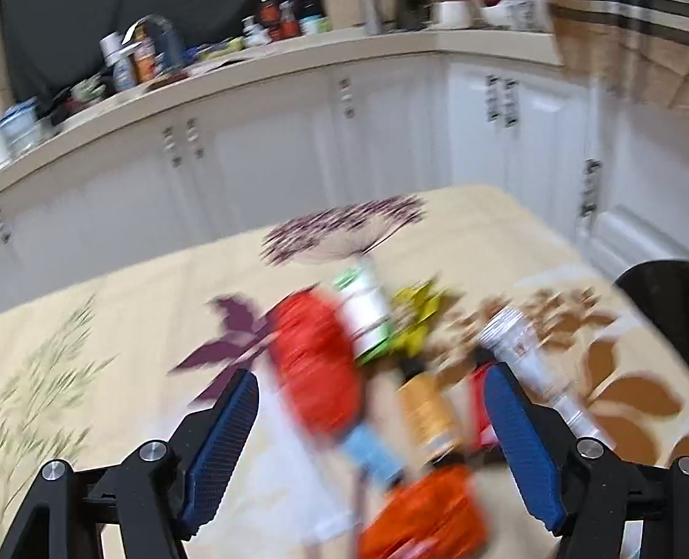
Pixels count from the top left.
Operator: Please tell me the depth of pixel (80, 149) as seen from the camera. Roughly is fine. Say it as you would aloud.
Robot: eighty-seven centimetres
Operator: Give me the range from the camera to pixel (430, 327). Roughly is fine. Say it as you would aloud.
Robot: twenty-six centimetres
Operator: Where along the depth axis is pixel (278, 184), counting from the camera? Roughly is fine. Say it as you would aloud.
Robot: one hundred eleven centimetres
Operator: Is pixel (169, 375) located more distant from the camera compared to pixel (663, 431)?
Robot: yes
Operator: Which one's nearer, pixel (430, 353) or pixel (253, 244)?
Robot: pixel (430, 353)
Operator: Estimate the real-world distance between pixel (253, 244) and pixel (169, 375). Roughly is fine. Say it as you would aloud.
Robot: eighteen centimetres
